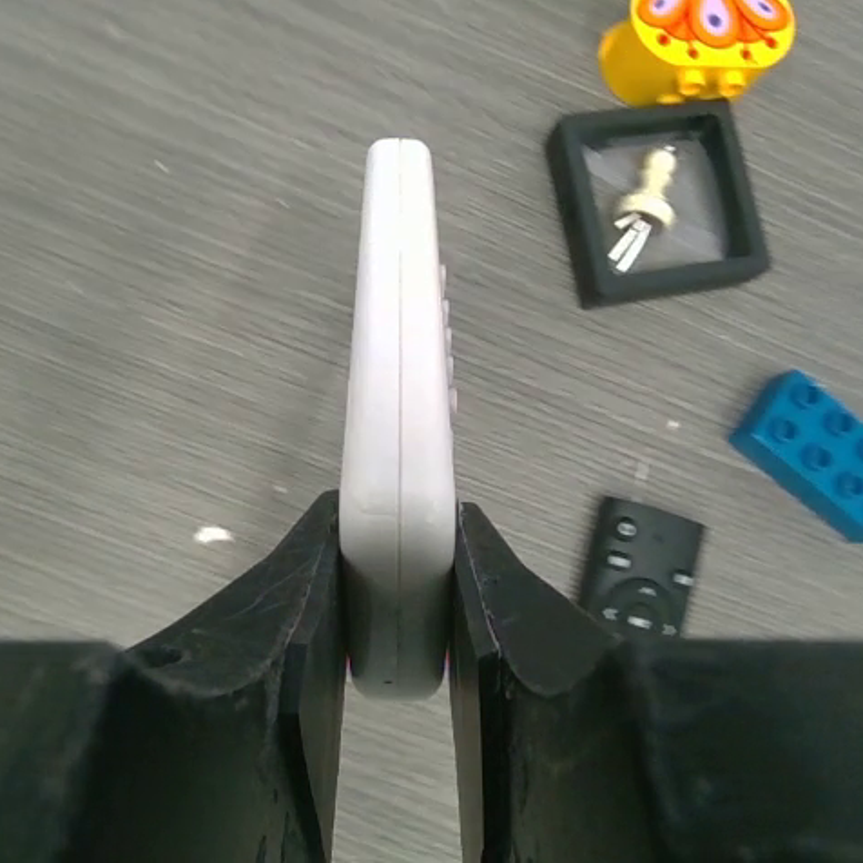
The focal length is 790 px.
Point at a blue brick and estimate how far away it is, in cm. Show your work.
Position in the image: (829, 455)
Opposite edges: (798, 497), (861, 420)
Span in the image = sqrt((861 - 798)^2 + (497 - 420)^2) = 99 px
True span ≈ 3.5 cm
Depth = focal length * true span / span in the image = 790 * 3.5 / 99 = 27.9 cm
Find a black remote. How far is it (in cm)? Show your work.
Position in the image: (639, 570)
Opposite edges: (588, 557), (694, 583)
Span in the image = sqrt((694 - 588)^2 + (583 - 557)^2) = 109 px
True span ≈ 3.7 cm
Depth = focal length * true span / span in the image = 790 * 3.7 / 109 = 26.8 cm
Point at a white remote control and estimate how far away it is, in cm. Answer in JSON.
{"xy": [399, 356], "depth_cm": 12.9}
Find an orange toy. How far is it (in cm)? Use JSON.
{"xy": [698, 38], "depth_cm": 28.0}
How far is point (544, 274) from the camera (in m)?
0.29
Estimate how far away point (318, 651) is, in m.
0.10
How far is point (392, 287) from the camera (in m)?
0.14
